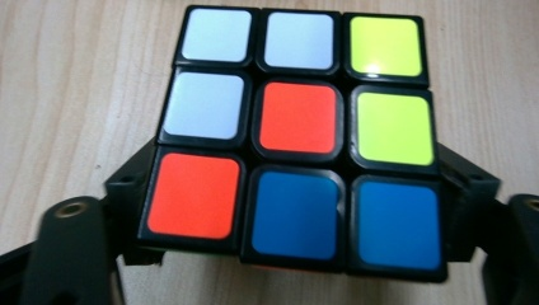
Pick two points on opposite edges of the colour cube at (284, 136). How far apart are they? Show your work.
True size ≈ 6.2 cm
Opposite edges: (159, 125), (436, 150)
Apparent size = sqrt((436 - 159)^2 + (150 - 125)^2) = 278 px
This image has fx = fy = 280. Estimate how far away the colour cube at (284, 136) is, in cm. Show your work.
Depth = focal length * true size / apparent size = 280 * 6.2 / 278 = 6.2 cm
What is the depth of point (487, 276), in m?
0.06
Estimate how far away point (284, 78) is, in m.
0.07
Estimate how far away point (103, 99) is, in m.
0.12
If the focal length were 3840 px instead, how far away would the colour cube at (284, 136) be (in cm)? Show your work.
Depth = focal length * true size / apparent size = 3840 * 6.2 / 278 = 85.6 cm
